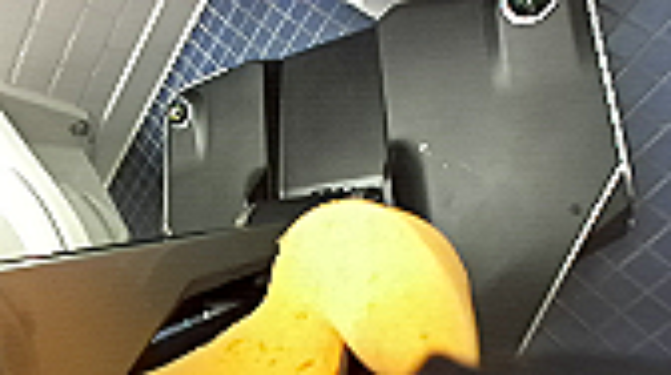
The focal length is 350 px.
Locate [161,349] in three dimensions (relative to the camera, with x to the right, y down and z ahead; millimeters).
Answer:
(-88, 85, 185)

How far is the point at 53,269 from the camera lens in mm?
136

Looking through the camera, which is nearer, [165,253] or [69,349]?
[69,349]

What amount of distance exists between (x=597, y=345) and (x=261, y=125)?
688 millimetres

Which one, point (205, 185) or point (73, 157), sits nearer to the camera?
point (205, 185)

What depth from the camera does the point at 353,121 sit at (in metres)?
0.500

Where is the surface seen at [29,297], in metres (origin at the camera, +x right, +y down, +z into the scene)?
(-0.107, 0.039, 0.125)

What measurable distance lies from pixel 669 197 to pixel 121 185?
1321 mm

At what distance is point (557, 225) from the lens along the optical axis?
351 millimetres

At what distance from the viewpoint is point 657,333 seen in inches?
22.54

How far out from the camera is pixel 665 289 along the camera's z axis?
0.564 meters

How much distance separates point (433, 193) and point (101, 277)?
34.1 cm

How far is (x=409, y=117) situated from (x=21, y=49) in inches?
34.10

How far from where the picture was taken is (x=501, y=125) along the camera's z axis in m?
0.383

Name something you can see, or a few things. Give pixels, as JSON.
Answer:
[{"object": "sponge", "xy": [369, 289]}]

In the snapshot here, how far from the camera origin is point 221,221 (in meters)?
0.555

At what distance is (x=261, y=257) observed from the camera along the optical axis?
245mm

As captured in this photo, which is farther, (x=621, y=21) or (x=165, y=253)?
(x=621, y=21)
